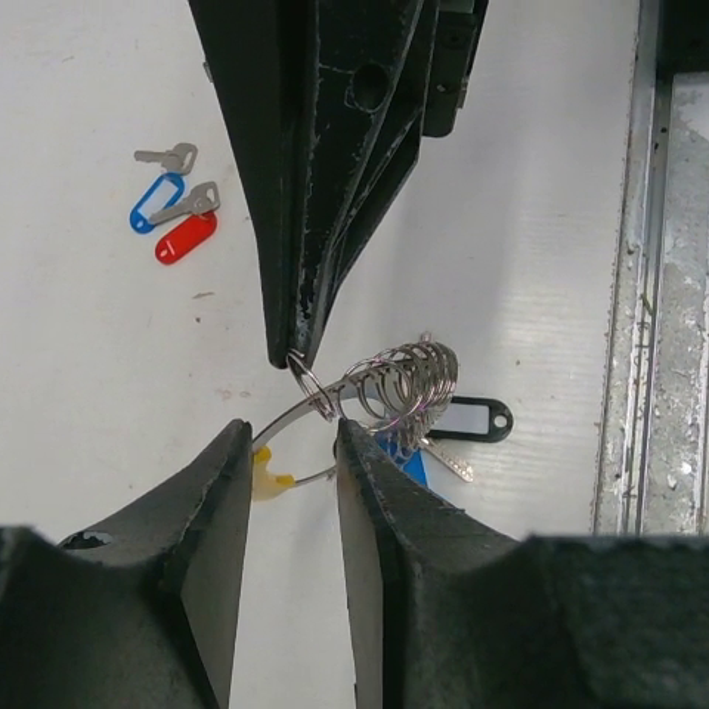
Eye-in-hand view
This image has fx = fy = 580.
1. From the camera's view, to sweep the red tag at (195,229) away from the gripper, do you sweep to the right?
no
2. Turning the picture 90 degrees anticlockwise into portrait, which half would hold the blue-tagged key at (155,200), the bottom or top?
bottom
